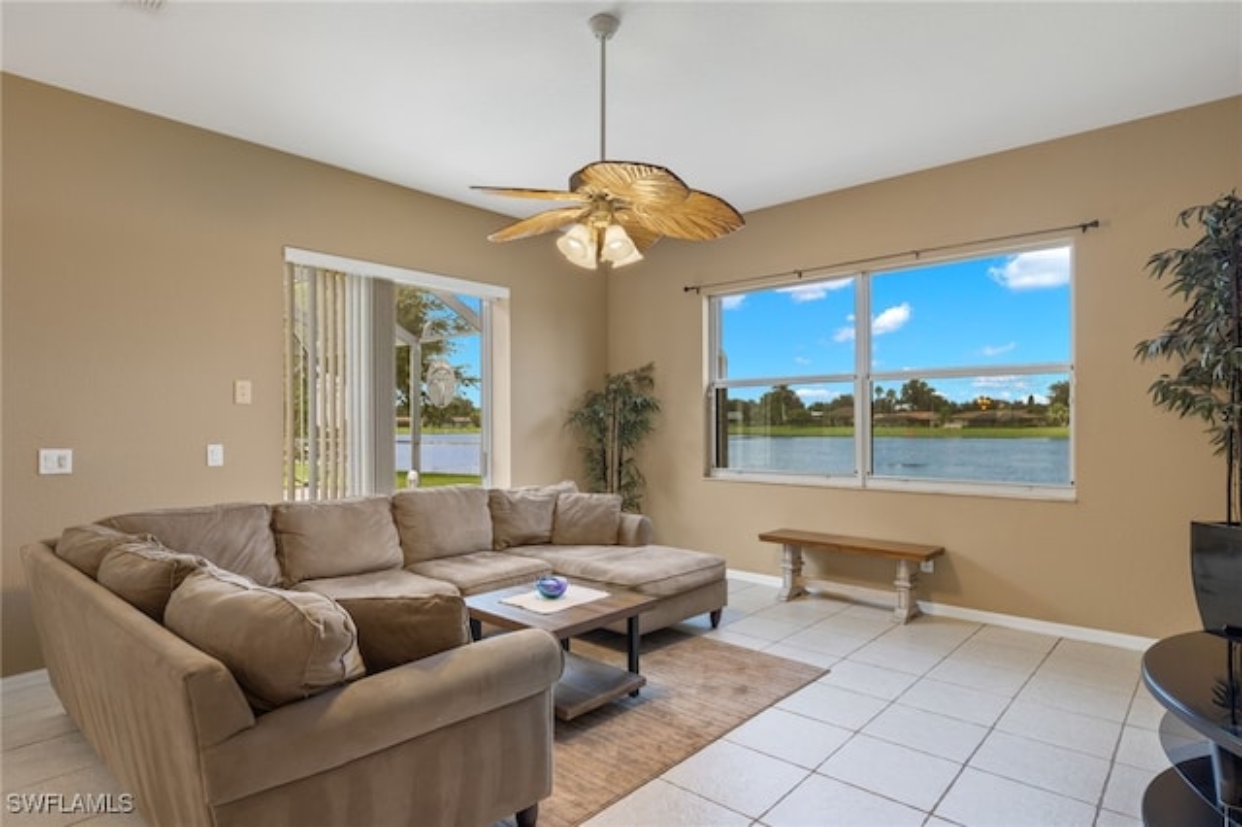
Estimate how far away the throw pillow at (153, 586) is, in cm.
201.4
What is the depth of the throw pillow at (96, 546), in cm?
244.9
